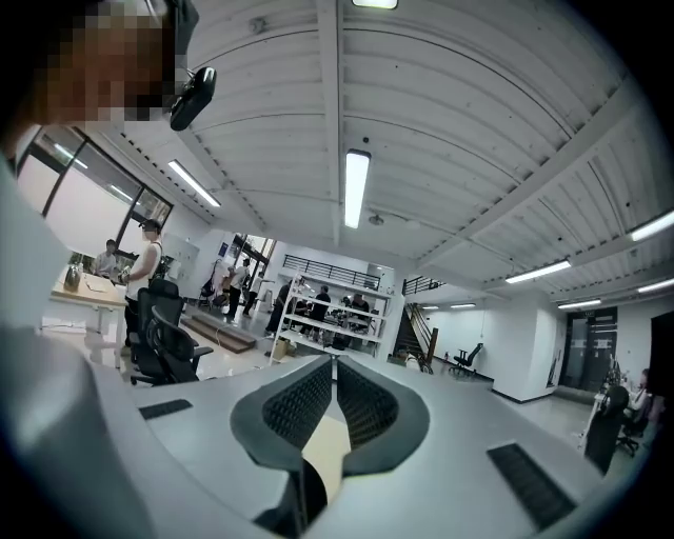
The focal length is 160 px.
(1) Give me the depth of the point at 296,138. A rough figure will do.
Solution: Its depth is about 138 centimeters.
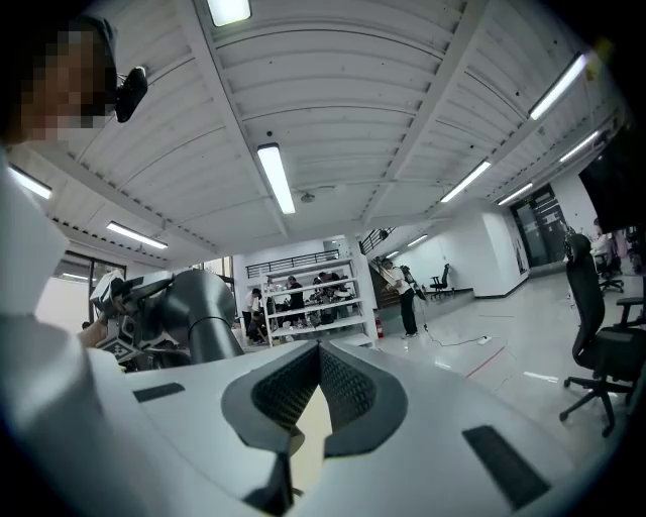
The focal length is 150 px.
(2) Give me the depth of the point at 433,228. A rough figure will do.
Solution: Its depth is about 444 centimeters.
